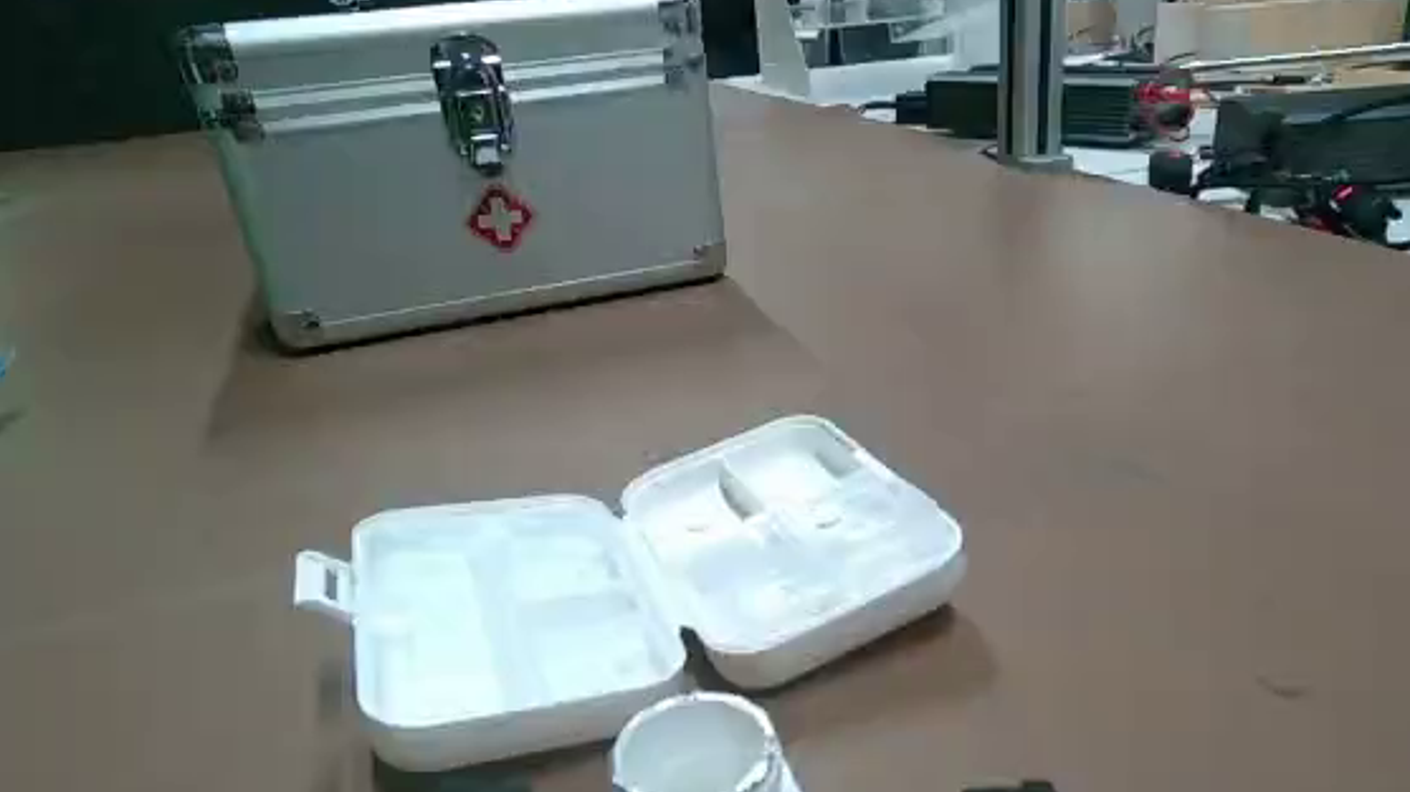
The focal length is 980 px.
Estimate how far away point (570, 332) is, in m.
0.52
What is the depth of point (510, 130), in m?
0.50
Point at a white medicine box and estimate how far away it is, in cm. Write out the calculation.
Position in the image: (515, 626)
Opposite edges: (355, 658), (951, 518)
Apparent span = sqrt((951 - 355)^2 + (658 - 518)^2) = 612 px
Physical span ≈ 15.3 cm
Distance from the camera = focal length * physical span / apparent span = 980 * 15.3 / 612 = 24.5 cm
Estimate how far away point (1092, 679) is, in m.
0.24
